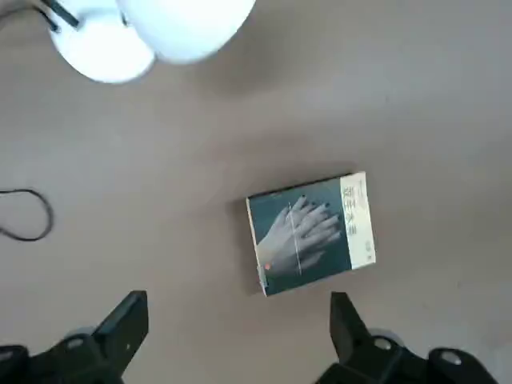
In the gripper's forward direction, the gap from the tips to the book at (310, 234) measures 13.8 inches.
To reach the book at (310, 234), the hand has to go right.
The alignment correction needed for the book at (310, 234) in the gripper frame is 3.5 inches to the right and 2.2 inches down.
